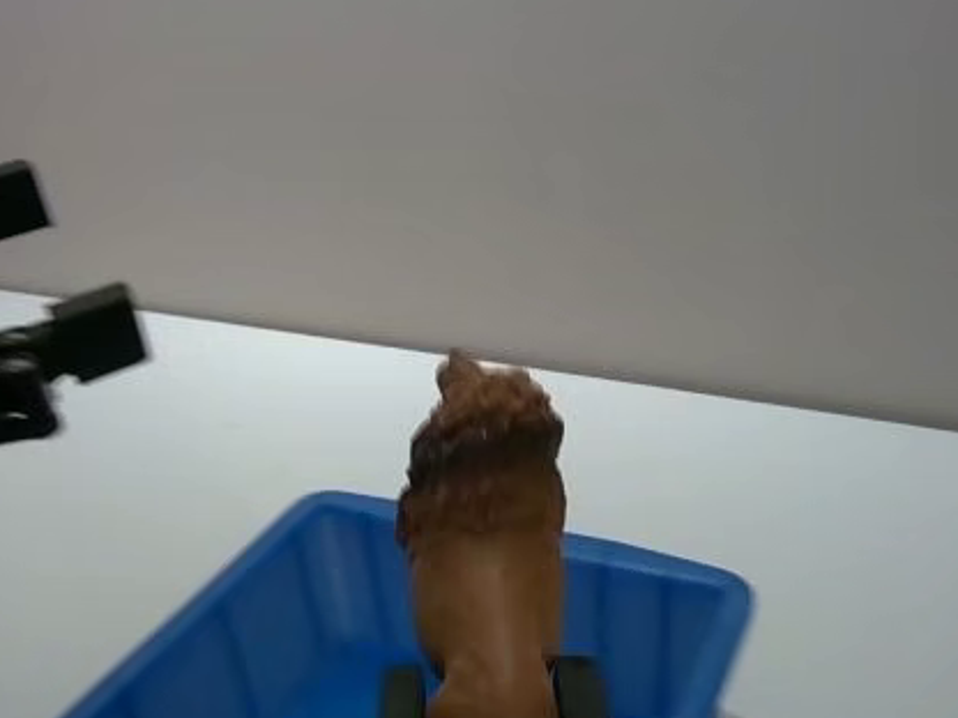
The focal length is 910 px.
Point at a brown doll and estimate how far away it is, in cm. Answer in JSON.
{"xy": [482, 530], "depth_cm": 16.3}
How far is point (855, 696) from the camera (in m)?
0.345
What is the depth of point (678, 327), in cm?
55.0
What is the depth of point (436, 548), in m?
0.165
